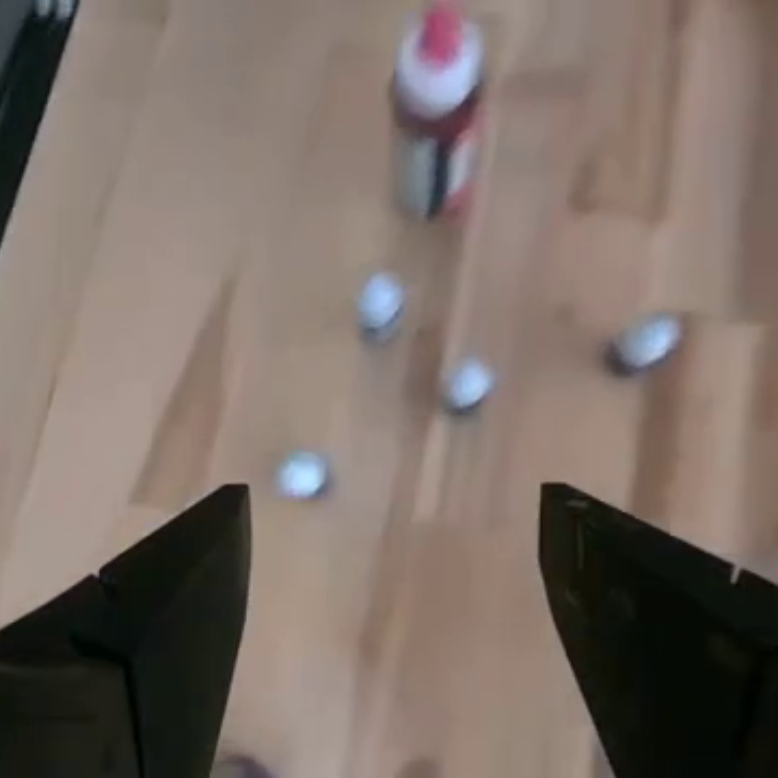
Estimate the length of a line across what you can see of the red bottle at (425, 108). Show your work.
Real span ≈ 3.0 cm
Edge pixels: (395, 107), (477, 111)
Span in the image = √((477 - 395)² + (111 - 107)²) = 82 px
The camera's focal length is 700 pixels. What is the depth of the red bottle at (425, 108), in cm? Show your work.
Distance = focal length × real span / span in the image = 700 × 3.0 / 82 = 25.6 cm
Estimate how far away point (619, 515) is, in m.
0.092
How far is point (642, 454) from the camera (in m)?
0.298
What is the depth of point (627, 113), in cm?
33.0
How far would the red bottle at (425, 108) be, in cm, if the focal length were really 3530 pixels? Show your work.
Distance = focal length × real span / span in the image = 3530 × 3.0 / 82 = 129.1 cm
